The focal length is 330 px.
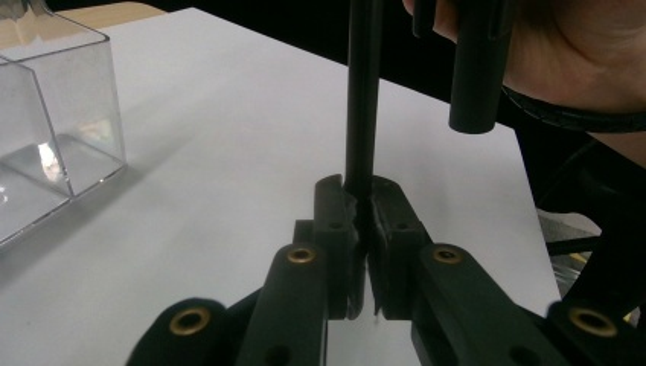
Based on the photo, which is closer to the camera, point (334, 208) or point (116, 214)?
point (334, 208)

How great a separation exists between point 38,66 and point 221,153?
0.418 ft

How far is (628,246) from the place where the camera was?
348mm

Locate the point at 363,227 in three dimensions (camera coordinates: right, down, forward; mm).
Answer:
(12, 14, 101)

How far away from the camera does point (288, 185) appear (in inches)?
9.89

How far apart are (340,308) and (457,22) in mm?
154

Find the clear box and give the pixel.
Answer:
(54, 130)

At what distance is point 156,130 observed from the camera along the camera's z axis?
259 millimetres

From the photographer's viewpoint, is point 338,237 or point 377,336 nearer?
point 338,237

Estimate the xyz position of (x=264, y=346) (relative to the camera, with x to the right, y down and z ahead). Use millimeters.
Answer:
(-9, 25, 49)

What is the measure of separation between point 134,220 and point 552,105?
9.93 inches

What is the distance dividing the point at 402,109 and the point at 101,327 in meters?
0.360

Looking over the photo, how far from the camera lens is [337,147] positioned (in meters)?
0.307

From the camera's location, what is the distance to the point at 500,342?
0.162ft

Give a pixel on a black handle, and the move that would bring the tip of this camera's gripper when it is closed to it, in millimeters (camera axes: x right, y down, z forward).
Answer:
[361, 92], offset (1, -31, -26)

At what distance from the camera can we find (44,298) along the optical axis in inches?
5.88

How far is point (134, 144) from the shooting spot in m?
0.241

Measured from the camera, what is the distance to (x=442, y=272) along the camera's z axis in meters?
0.066

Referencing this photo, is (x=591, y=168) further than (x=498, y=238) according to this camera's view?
Yes
